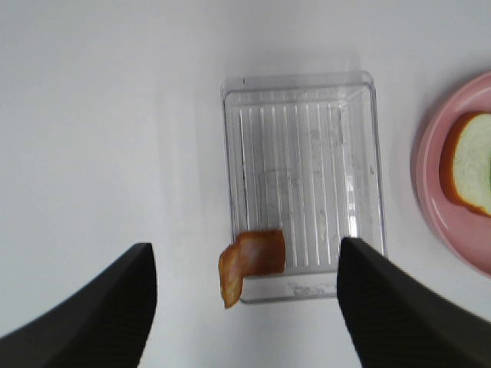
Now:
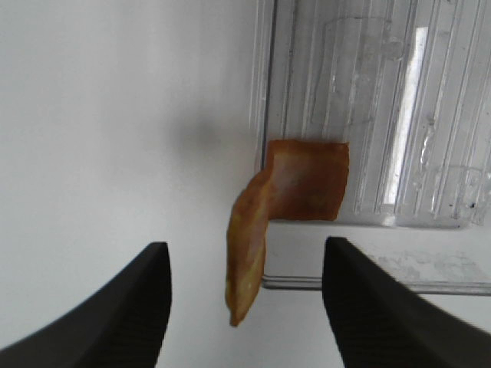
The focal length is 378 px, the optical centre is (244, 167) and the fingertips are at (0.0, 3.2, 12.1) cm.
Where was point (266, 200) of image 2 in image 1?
[237, 257]
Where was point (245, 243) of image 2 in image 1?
[226, 272]
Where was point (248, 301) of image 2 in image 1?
[233, 301]
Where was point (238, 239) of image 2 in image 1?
[223, 270]
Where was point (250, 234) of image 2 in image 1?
[229, 269]
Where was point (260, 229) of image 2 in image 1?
[235, 269]
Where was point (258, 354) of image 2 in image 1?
out of view
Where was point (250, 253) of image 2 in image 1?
[230, 277]
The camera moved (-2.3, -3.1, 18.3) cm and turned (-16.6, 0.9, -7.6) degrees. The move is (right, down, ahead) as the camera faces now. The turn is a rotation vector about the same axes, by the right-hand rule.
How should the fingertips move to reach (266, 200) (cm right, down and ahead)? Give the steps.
Match in image 1: (237, 257)
Lens distortion: small
Without the rotation = (237, 257) rotated by (16.6, -0.9, 7.6) degrees = (227, 144)
Parallax in y = 144 - 200 = -56 px
Pixels from centre = 144 - 167 = -23 px
Depth = (focal length × move down - pixels from centre × move ahead) / parallax = (378 × (-3.1) - (-23) × 18.3) / (-56) = (-1171.8 - (-420.9)) / (-56) = -750.9 / (-56) = 13.4 cm
Right of the camera = (x - centre x) × depth / focal length = (266 - 244) × 13.4 / 378 = 0.8 cm
Down from the camera = (y - centre y) × depth / focal length = (200 - 167) × 13.4 / 378 = 1.2 cm
Offset = (right, down, depth) - fingertips = (0.8, 1.2, 13.4) - (0.0, 3.2, 12.1) = (0.8, -2.0, 1.3) cm
Between the fingers? no
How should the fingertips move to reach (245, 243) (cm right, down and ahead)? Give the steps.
Match in image 1: (226, 272)
Lens distortion: small
Without the rotation = (226, 272) rotated by (16.6, -0.9, 7.6) degrees = (215, 157)
Parallax in y = 157 - 243 = -86 px
Pixels from centre = 157 - 167 = -10 px
Depth = (focal length × move down - pixels from centre × move ahead) / parallax = (378 × (-3.1) - (-10) × 18.3) / (-86) = (-1171.8 - (-183)) / (-86) = -988.8 / (-86) = 11.5 cm
Right of the camera = (x - centre x) × depth / focal length = (245 - 244) × 11.5 / 378 = 0.0 cm
Down from the camera = (y - centre y) × depth / focal length = (243 - 167) × 11.5 / 378 = 2.3 cm
Offset = (right, down, depth) - fingertips = (0.0, 2.3, 11.5) - (0.0, 3.2, 12.1) = (0.0, -0.9, -0.6) cm
Between the fingers? maybe
